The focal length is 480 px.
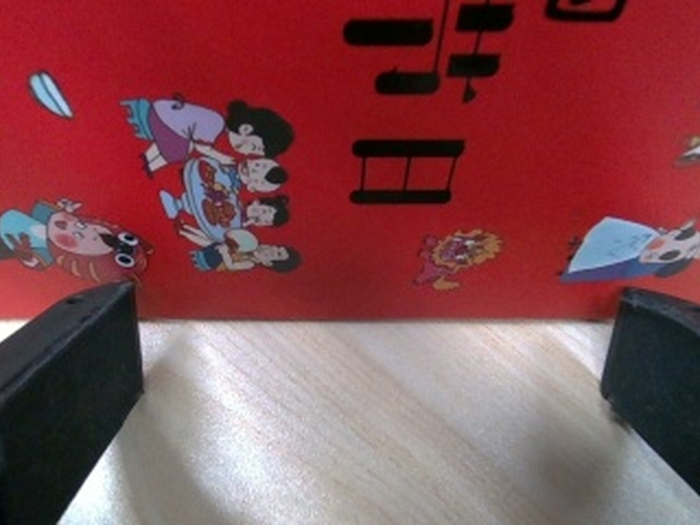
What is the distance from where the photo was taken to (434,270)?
0.258ft

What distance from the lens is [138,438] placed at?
8.9 cm

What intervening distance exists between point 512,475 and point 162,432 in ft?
0.22

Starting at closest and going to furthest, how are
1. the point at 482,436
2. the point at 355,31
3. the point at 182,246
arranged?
the point at 355,31, the point at 182,246, the point at 482,436

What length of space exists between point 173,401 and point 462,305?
6.0 cm

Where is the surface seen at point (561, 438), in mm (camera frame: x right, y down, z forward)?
(41, 34, 94)

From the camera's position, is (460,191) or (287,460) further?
(287,460)

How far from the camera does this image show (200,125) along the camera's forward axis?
2.17 inches

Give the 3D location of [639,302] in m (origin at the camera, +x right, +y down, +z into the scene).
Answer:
(0.046, 0.006, 0.078)

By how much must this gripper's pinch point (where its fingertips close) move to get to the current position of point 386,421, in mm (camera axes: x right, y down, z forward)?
(5, 24, -19)

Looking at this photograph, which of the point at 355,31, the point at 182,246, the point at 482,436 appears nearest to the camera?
the point at 355,31

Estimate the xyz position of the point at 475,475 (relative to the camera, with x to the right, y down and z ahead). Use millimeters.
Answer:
(23, 40, 90)

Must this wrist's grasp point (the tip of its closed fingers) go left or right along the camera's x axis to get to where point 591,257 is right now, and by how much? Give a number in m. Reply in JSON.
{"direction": "right", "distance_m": 0.036}

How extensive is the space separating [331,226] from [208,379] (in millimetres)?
46

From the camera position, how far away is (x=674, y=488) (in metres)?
0.09

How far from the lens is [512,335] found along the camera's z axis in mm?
103

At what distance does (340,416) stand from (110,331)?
0.150ft

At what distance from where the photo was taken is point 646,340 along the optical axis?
7.7cm

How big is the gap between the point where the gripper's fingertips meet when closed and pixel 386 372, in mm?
22

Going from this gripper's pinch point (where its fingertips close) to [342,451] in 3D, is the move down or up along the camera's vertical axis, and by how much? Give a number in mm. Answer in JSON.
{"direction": "down", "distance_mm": 29}

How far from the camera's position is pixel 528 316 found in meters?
0.10

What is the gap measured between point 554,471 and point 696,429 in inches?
1.13

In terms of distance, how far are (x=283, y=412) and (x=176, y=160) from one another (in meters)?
0.06

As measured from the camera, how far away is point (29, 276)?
7.8cm

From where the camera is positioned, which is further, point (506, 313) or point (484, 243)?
point (506, 313)

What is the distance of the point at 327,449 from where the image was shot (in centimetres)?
9.0

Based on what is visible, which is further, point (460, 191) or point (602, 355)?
point (602, 355)
